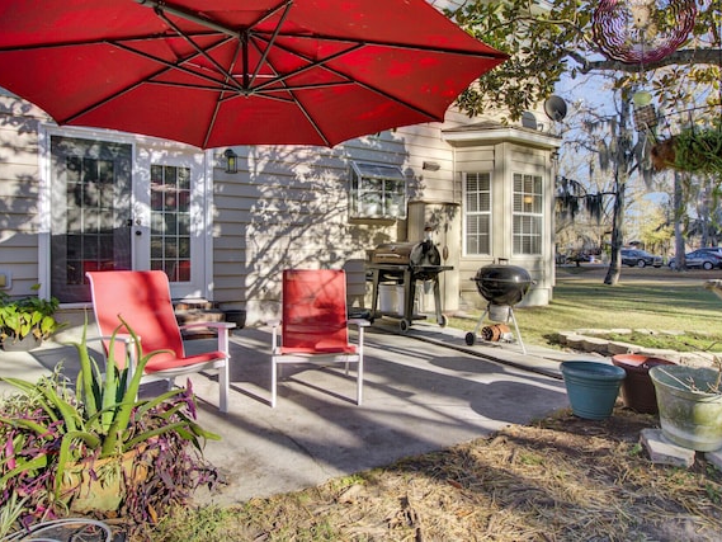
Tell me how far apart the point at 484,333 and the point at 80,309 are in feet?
15.5

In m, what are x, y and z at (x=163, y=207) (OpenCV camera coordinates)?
(-2.55, -0.82, 6.11)

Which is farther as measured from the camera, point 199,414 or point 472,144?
point 472,144

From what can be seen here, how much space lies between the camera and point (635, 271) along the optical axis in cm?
2630

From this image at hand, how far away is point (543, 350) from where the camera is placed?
17.5 ft

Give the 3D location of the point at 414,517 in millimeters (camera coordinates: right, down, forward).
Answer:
(224, 1038, 2023)

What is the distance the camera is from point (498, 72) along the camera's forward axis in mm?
4189

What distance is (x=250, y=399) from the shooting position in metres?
3.56

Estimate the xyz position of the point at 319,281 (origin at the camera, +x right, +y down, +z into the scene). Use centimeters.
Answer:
(-36, 9, 406)

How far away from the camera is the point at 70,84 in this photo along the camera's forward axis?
268cm

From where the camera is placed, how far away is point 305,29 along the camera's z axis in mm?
2344

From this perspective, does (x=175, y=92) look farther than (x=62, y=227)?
No

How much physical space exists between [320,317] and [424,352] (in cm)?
179

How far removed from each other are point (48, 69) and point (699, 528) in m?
3.73

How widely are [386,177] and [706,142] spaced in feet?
18.3

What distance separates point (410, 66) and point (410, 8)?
2.18 ft

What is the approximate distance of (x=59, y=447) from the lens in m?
1.72

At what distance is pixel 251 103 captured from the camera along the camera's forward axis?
134 inches

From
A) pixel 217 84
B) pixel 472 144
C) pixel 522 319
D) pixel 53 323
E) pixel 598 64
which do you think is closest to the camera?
pixel 217 84

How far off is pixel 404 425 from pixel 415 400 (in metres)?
0.53

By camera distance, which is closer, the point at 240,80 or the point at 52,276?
the point at 240,80

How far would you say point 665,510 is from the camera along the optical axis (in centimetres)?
211

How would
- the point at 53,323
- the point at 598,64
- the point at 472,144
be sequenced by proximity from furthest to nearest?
the point at 472,144
the point at 53,323
the point at 598,64
